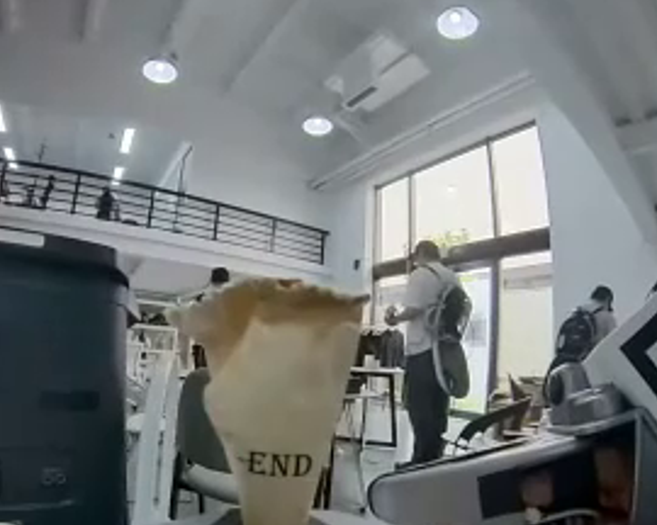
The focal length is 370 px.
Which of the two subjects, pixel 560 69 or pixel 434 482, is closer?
pixel 434 482

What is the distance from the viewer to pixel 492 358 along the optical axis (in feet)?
15.988

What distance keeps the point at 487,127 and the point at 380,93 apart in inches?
67.01

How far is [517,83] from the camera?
4.644 meters

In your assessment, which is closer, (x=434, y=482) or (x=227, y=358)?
(x=227, y=358)

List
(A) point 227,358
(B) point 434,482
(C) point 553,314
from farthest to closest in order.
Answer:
1. (C) point 553,314
2. (B) point 434,482
3. (A) point 227,358

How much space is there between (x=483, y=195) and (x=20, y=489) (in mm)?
5936

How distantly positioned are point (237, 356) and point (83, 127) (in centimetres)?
664.2

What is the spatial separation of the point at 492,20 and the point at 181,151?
5791 mm

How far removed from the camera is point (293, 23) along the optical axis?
184.65 inches

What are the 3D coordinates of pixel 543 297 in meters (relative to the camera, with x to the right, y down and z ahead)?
(2.770, 0.373, 4.520)

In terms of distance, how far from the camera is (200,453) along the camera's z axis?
2.660 feet

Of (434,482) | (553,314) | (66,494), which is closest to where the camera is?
(434,482)

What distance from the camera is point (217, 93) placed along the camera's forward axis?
19.773 feet

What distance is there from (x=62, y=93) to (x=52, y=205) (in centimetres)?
174.4

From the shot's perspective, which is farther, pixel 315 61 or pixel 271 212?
pixel 271 212

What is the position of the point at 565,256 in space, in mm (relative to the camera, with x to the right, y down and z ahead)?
(2799, -147, 4138)

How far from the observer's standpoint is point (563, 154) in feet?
14.188

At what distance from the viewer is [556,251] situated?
424.0 cm

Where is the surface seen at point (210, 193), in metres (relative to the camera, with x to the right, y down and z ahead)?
(-2.026, -1.263, 6.262)

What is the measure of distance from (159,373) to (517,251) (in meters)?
5.320

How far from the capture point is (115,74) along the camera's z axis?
15.956 feet

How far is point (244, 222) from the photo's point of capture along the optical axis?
661.4cm
